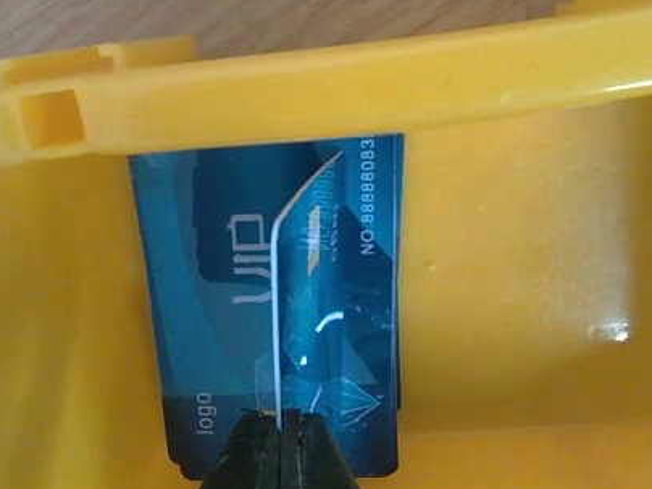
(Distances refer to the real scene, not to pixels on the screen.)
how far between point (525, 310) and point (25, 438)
12.0 cm

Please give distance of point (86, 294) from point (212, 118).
6.6 cm

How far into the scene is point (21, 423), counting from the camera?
10.3 cm

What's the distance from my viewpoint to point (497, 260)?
16.1 cm

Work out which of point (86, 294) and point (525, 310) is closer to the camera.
Point (86, 294)

